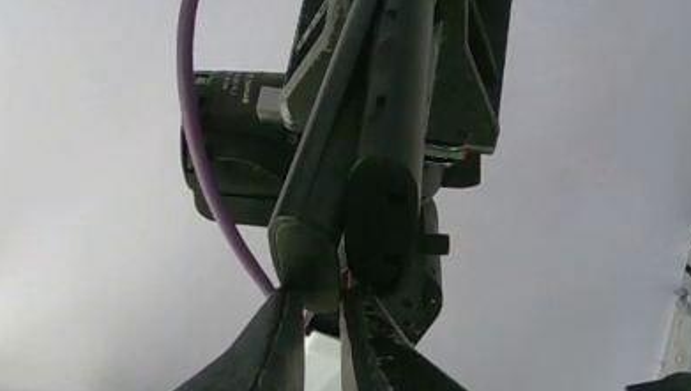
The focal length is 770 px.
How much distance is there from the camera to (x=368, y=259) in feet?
0.43

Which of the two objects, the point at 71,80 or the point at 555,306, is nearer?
the point at 71,80

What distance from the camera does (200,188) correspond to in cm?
35.5

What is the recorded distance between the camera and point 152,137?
0.76 m

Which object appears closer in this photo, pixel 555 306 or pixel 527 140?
pixel 527 140

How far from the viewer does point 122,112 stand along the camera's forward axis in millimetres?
752

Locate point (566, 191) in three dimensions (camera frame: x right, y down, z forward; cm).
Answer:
(21.8, -0.3, 76.2)

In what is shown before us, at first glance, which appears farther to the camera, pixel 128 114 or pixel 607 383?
pixel 607 383

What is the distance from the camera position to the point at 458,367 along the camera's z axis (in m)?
0.84

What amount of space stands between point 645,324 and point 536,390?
5.40 inches

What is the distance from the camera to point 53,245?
80.9cm

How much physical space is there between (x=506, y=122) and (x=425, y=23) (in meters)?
0.61

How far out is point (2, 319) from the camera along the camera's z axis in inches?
33.28

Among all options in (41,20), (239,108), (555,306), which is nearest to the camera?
(239,108)

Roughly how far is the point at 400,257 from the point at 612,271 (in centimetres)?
71.3

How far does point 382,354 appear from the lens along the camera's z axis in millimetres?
103

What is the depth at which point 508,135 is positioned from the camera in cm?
74.4

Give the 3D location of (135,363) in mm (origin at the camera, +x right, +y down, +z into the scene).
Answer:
(-239, 191, 860)

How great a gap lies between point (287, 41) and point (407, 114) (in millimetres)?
604

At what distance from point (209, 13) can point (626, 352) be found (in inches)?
22.01

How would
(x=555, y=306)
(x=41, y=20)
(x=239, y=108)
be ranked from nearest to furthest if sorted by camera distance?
(x=239, y=108) → (x=41, y=20) → (x=555, y=306)

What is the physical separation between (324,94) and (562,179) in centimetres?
65.6

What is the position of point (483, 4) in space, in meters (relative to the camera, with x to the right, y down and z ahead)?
(0.046, -0.064, 0.257)
